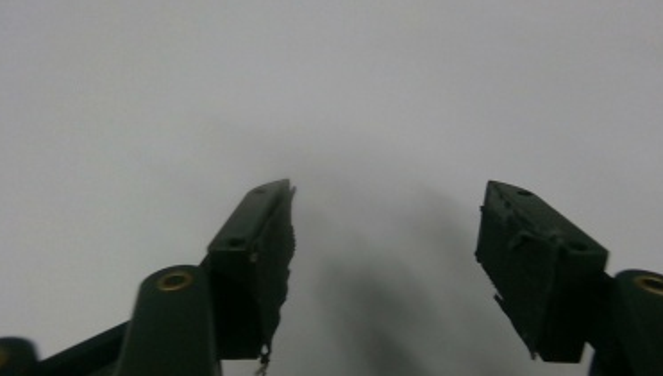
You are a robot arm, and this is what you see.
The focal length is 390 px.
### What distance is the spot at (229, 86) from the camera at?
approx. 17.8 centimeters

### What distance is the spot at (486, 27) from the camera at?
approx. 20.0 centimeters

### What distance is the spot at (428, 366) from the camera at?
approx. 11.5 centimeters

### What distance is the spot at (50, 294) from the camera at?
approx. 12.9 centimeters

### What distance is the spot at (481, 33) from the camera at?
approx. 19.7 centimeters

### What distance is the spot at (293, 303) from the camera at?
approx. 12.6 centimeters

